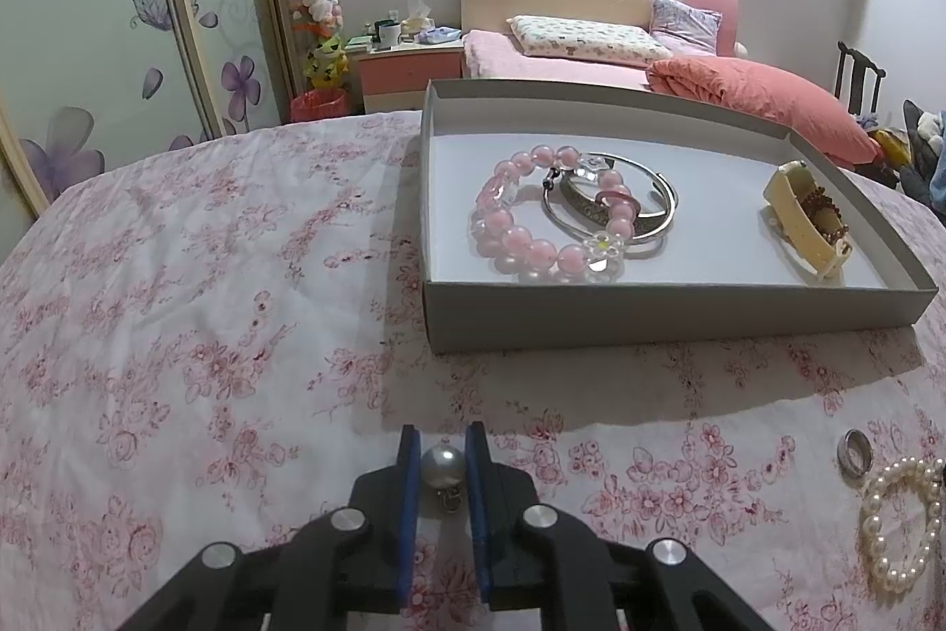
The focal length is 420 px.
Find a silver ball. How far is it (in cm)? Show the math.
Pixel: (442, 462)
Opposite edges: (442, 443), (442, 490)
Span in the image = 490 - 443 = 47 px
Actual span ≈ 1.4 cm
Distance from the camera = focal length · actual span / span in the image = 420 · 1.4 / 47 = 12.5 cm
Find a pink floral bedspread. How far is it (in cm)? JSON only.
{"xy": [198, 347], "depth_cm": 15.7}
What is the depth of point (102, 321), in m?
0.171
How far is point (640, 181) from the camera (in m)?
0.221
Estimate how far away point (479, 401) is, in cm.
13.8
